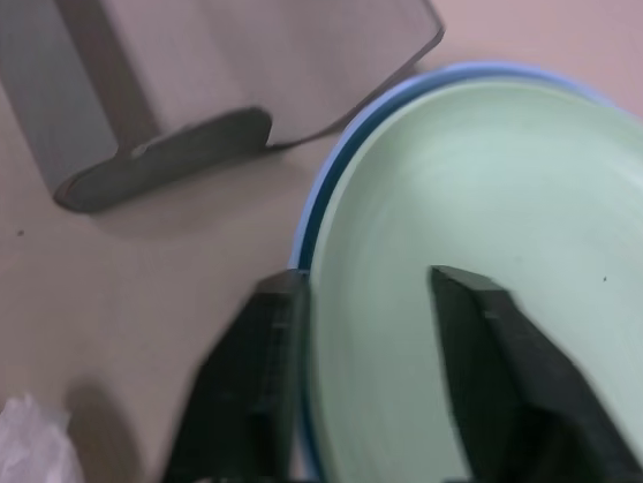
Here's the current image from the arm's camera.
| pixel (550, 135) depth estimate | 15.9 cm |
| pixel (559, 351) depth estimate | 7.2 cm |
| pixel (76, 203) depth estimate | 11.7 cm |
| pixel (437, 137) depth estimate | 14.4 cm |
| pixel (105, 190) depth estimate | 11.9 cm |
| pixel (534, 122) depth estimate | 15.7 cm |
